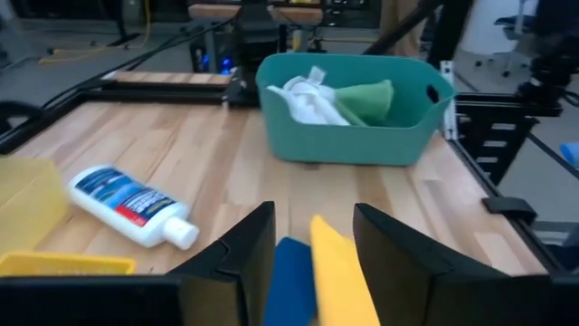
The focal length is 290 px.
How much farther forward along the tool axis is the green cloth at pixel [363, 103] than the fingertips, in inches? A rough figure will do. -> 15 in
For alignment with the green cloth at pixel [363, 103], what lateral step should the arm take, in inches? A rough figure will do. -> 4 in to the right
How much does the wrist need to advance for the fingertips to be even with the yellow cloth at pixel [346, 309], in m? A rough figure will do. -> 0.09 m
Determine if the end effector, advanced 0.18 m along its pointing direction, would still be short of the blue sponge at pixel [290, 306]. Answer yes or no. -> no
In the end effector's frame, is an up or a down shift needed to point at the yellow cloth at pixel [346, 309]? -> down
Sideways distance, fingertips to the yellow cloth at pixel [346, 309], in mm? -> 36 mm to the right
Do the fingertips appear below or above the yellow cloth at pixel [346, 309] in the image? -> above
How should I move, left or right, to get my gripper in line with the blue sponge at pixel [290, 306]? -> left
